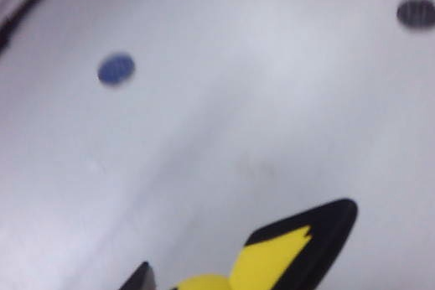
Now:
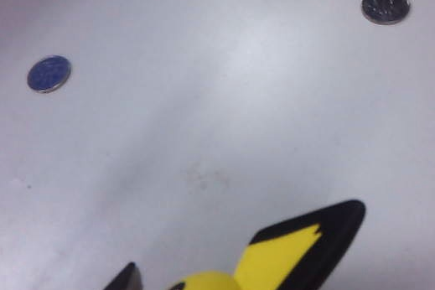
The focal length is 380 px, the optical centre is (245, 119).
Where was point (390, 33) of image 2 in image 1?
[422, 39]
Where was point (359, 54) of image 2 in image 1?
[392, 58]
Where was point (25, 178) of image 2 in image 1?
[100, 157]
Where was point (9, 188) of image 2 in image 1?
[87, 165]
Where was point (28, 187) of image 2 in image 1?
[103, 165]
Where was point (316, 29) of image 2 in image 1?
[353, 33]
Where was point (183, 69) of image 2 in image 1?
[231, 67]
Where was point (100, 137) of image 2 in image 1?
[162, 125]
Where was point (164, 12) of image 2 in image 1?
[215, 13]
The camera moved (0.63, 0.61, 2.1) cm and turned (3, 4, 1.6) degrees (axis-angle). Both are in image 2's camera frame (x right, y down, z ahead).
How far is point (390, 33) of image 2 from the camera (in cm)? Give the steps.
In image 1: (422, 39)
Lens distortion: small
Corrected for the turn = (422, 39) rotated by (-3, -4, -1.6) degrees = (387, 57)
Disparity in y = 57 - 33 = 24 px
Pixels from centre = 57 - 119 = -62 px
Depth = (focal length * move down - pixels from centre * move ahead) / disparity = (380 * 0.61 - (-62) * 2.1) / 24 = (231.8 - (-130.2)) / 24 = 362 / 24 = 15.1 cm
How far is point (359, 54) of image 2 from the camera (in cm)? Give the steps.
In image 1: (392, 58)
Lens distortion: small
Corrected for the turn = (392, 58) rotated by (-3, -4, -1.6) degrees = (360, 76)
Disparity in y = 76 - 54 = 22 px
Pixels from centre = 76 - 119 = -43 px
Depth = (focal length * move down - pixels from centre * move ahead) / disparity = (380 * 0.61 - (-43) * 2.1) / 22 = (231.8 - (-90.3)) / 22 = 322.1 / 22 = 14.6 cm
